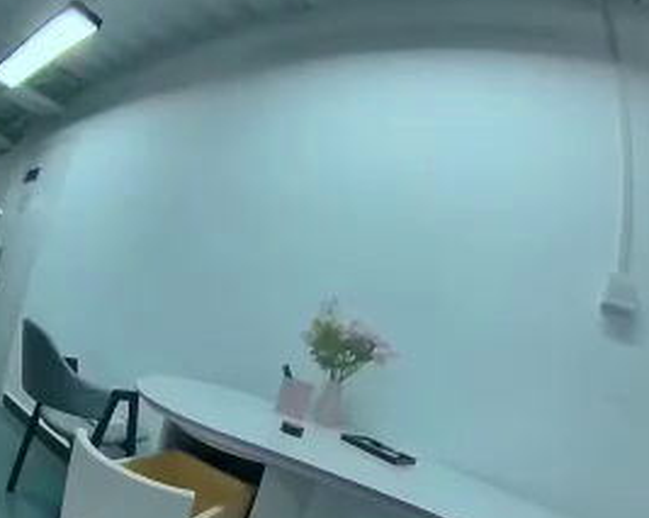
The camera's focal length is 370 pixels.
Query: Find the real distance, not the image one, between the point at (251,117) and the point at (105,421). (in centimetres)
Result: 149.6 centimetres
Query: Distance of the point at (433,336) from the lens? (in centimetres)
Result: 111.5 centimetres
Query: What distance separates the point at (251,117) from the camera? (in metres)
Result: 1.788 metres
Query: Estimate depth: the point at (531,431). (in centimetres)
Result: 92.0 centimetres
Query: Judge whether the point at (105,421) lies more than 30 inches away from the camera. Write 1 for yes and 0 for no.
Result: 1
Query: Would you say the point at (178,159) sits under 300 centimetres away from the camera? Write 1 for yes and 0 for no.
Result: 1
